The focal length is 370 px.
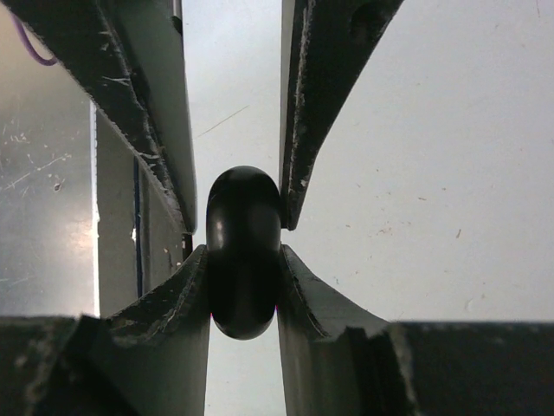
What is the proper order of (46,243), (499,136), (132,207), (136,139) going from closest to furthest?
(136,139)
(499,136)
(132,207)
(46,243)

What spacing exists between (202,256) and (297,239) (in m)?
0.222

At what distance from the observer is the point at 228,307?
0.392ft

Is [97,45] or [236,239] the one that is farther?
[236,239]

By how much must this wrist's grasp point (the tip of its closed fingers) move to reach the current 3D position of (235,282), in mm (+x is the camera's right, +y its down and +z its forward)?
(0, 5, -34)

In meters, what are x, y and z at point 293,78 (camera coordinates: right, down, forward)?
(0.003, -0.029, 0.085)

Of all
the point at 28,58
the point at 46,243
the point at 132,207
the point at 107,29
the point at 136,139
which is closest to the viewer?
the point at 107,29

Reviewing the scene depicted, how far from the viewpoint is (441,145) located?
1.003ft

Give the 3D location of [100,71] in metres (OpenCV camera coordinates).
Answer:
(-0.038, -0.029, 0.076)

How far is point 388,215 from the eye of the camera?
316 millimetres

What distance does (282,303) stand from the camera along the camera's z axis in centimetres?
11.2

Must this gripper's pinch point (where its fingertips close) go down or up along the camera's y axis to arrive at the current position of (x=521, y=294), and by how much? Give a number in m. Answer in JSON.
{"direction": "down", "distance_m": 0.045}

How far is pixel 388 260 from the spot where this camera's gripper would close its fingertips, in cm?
19.7

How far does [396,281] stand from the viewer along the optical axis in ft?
1.021

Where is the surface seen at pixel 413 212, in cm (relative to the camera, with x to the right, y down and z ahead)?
(10.9, 0.4, 31.0)

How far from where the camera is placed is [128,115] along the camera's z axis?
0.087 metres

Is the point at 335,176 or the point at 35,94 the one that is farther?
the point at 35,94

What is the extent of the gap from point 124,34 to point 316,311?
70 millimetres

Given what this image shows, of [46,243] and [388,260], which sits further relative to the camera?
[46,243]

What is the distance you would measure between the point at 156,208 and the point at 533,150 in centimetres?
33.7

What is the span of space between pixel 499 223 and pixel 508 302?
0.058 m

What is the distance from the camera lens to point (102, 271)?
1.356ft

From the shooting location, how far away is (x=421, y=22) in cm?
31.6

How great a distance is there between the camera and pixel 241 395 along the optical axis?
352mm

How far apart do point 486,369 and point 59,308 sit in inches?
19.92

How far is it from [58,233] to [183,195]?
409 mm

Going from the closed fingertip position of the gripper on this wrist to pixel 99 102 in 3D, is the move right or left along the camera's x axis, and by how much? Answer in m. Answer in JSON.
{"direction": "left", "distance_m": 0.028}
